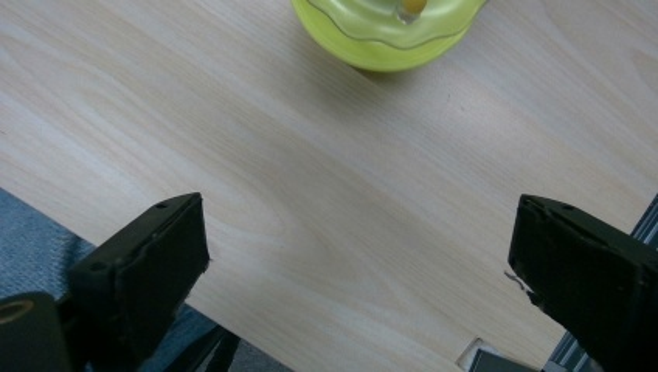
1. Identify the one closer to the camera: point 632,329 or point 441,323.
Point 632,329
2. Could you estimate how far point 159,41 is from the camera?
0.175 m
3. Calculate the distance from point 121,47 to point 539,357.
0.287 m
4. How far is point 632,329 away from point 621,103?
0.186 m
5. Distance of point 539,357 from the lens?
0.193 m
6. How far do you reckon point 441,323 is from point 159,41?
0.216 m
